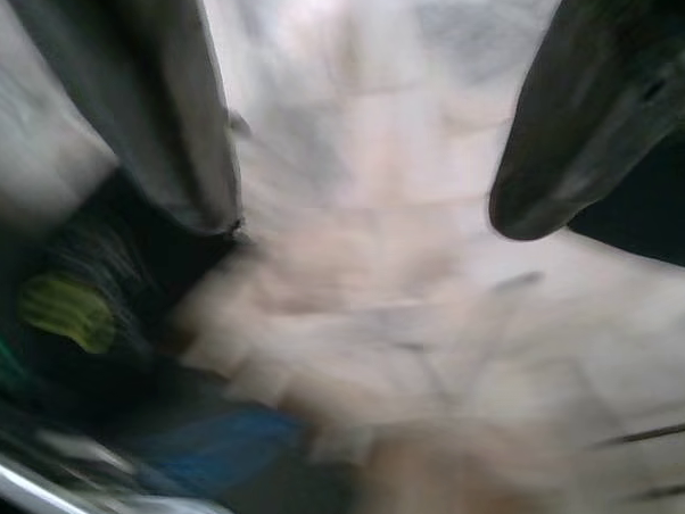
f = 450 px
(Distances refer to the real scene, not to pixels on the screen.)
(1) Please estimate how far the spot at pixel (387, 83) lies from the spot at pixel (552, 184).
Solution: 35.2 in.
(2) hey which is further back, the spot at pixel (442, 99) or the spot at pixel (593, 89)
Solution: The spot at pixel (442, 99).
(3) The spot at pixel (360, 9) and the spot at pixel (442, 99): distance?
Solution: 8.8 in.
(4) Estimate depth: the spot at pixel (360, 9).
Solution: 33.5 in.
(5) Which is further into the scene, the spot at pixel (476, 89) or the spot at pixel (80, 40)?
Solution: The spot at pixel (476, 89).
